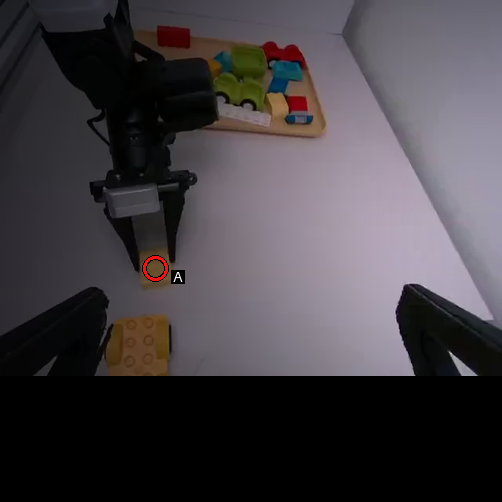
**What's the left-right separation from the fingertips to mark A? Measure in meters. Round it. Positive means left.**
+0.11

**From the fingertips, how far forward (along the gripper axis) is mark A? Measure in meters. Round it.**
0.20

